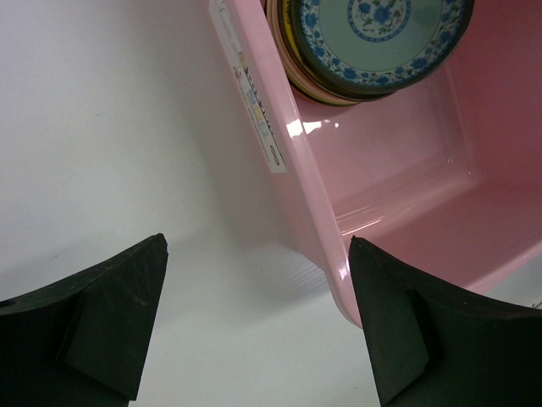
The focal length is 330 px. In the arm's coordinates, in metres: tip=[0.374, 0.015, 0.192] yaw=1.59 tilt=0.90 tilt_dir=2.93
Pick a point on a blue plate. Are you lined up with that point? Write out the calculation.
Blue plate: at (377, 35)
Spot straight below the gripper: (214, 222)
Error right in the picture ≈ 0.136 m
Error up in the picture ≈ 0.166 m
Picture right, in the arm's axes = (cos(yaw), sin(yaw)) = (cos(1.59), sin(1.59)) = (-0.019, 1.000)
Picture up, in the arm's axes = (-sin(yaw), cos(yaw)) = (-1.000, -0.019)
Move = error right × picture right + error up × picture up = 0.136 × (-0.019, 1.000) + 0.166 × (-1.000, -0.019) = (-0.169, 0.133) m
Goal = tip + move = (0.374, 0.015) + (-0.169, 0.133) = (0.205, 0.148) m
Length of the move = √((-0.169)² + 0.133²) = 0.215 m
Lined up (within 0.02 m)? 0.215 ≥ 0.02, so no
